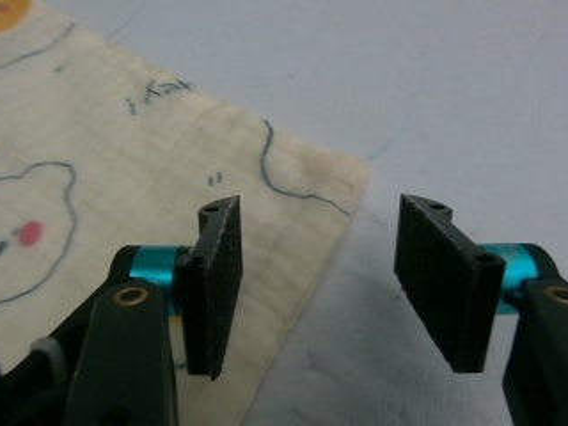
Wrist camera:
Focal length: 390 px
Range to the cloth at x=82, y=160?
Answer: ~13.5 centimetres.
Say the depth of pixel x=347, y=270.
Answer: ~11.3 centimetres.
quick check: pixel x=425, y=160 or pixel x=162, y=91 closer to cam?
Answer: Pixel x=425, y=160.
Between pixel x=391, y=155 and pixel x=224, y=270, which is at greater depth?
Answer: Pixel x=391, y=155.
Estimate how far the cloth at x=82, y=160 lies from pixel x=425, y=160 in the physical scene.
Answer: ~11.9 centimetres.
